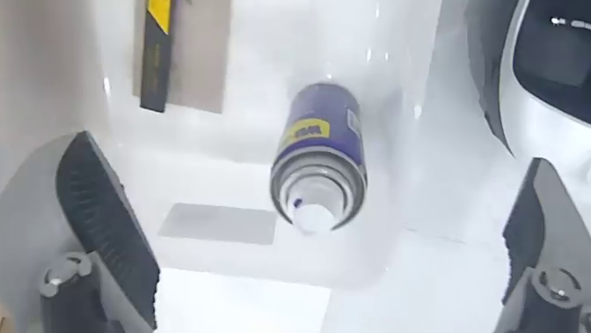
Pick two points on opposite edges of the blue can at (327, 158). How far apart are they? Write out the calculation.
True size ≈ 4.0 cm
Opposite edges: (275, 158), (364, 158)
Apparent size = 364 - 275 = 89 px
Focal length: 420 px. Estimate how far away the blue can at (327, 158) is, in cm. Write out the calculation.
Distance = focal length * true size / apparent size = 420 * 4.0 / 89 = 18.9 cm
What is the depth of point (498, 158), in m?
1.000
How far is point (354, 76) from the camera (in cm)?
25.9
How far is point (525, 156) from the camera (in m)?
0.740
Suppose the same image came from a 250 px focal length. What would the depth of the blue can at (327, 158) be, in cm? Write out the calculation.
Distance = focal length * true size / apparent size = 250 * 4.0 / 89 = 11.2 cm
